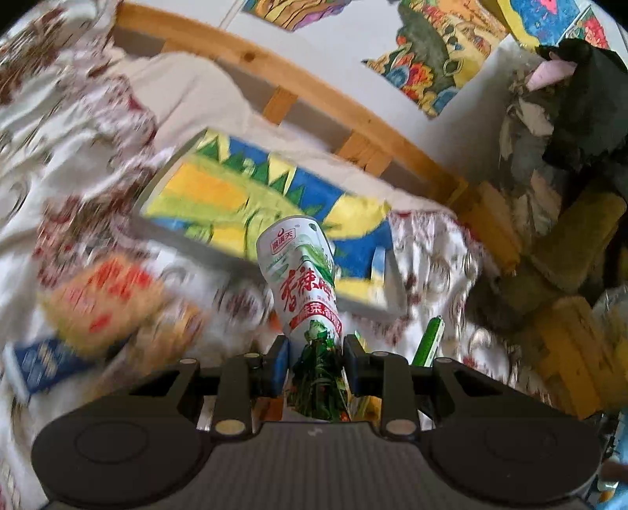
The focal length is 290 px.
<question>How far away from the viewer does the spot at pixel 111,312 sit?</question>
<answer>The spot at pixel 111,312 sits 17.9 cm from the camera.</answer>
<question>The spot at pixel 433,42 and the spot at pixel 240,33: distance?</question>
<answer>The distance of the spot at pixel 433,42 from the spot at pixel 240,33 is about 43.2 cm.</answer>
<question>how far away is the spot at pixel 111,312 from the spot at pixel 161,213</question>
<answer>The distance of the spot at pixel 161,213 from the spot at pixel 111,312 is about 16.9 cm.</answer>
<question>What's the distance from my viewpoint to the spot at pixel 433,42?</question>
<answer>In camera coordinates, the spot at pixel 433,42 has a depth of 47.4 cm.</answer>
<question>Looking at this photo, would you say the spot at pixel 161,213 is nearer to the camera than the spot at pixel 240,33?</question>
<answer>yes</answer>
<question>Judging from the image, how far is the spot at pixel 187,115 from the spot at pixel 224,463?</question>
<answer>Between the spot at pixel 187,115 and the spot at pixel 224,463, the distance is 50.1 cm.</answer>
